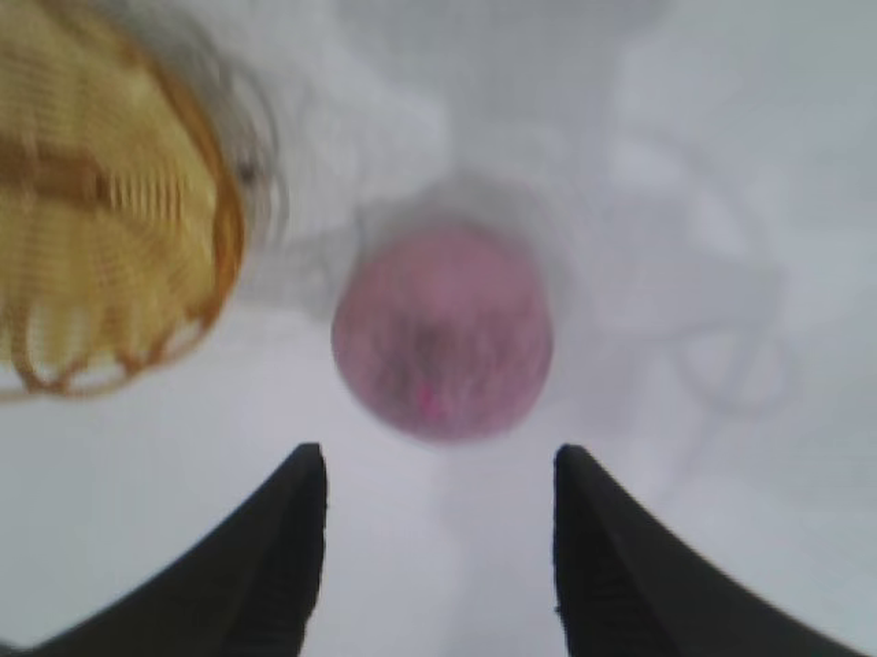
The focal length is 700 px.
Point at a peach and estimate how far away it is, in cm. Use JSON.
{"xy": [441, 333], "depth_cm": 18.7}
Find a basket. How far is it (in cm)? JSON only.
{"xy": [103, 207], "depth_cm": 20.6}
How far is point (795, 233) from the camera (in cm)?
20.5
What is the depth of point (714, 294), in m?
0.215
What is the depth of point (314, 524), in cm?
11.0
